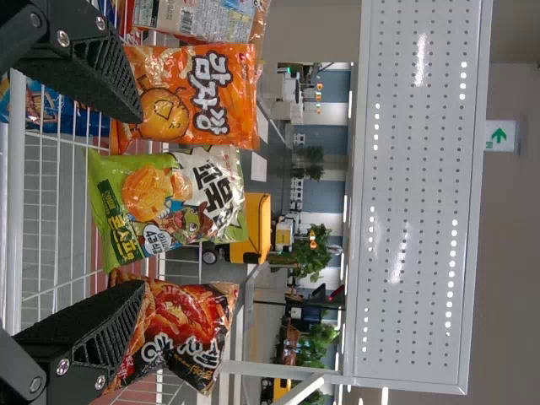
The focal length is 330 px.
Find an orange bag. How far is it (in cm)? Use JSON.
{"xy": [197, 90], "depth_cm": 46.2}
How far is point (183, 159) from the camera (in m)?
0.49
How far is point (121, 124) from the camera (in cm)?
43.3
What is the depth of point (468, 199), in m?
0.51
